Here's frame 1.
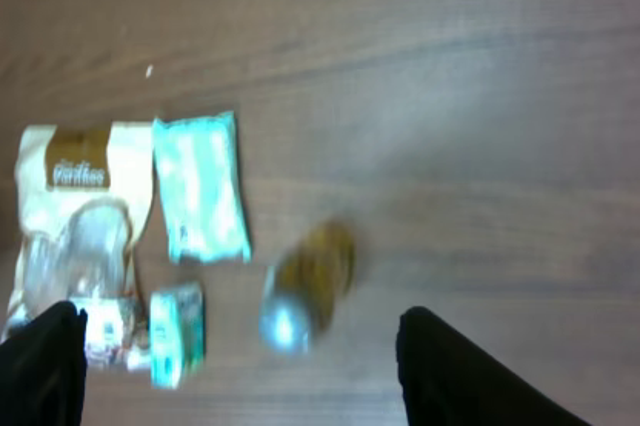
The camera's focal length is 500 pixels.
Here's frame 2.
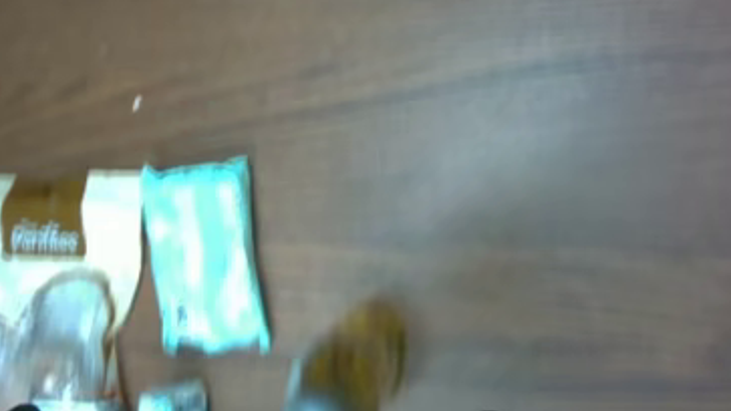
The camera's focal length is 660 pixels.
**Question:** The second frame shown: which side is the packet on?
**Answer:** Left

